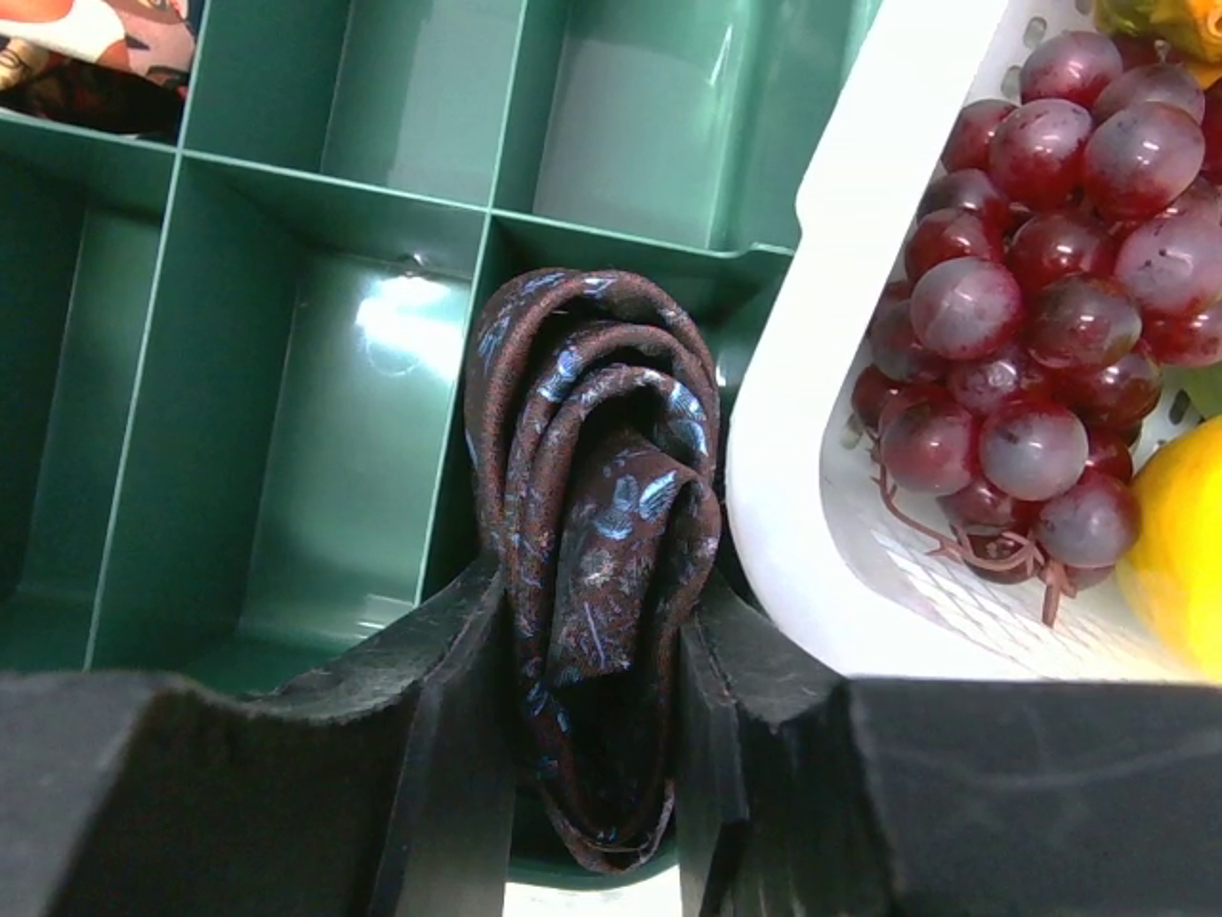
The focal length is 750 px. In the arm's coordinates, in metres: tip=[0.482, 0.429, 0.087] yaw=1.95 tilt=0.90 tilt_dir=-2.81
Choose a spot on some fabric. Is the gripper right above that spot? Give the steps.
Fabric: at (592, 381)
Where the gripper would land: (598, 547)
Offset right in the image ≈ -0.001 m
Offset up in the image ≈ 0.028 m
Image right, in the arm's axes = (cos(yaw), sin(yaw)) = (cos(1.95), sin(1.95)) = (-0.370, 0.929)
Image up, in the arm's axes = (-sin(yaw), cos(yaw)) = (-0.929, -0.370)
Move = offset right × image right + offset up × image up = -0.001 × (-0.370, 0.929) + 0.028 × (-0.929, -0.370) = (-0.026, -0.011) m
Goal = tip + move = (0.482, 0.429) + (-0.026, -0.011) = (0.456, 0.418) m
Length of the move = √((-0.026)² + (-0.011)²) = 0.028 m
Lined up (within 0.02 m)? 0.028 ≥ 0.02, so no
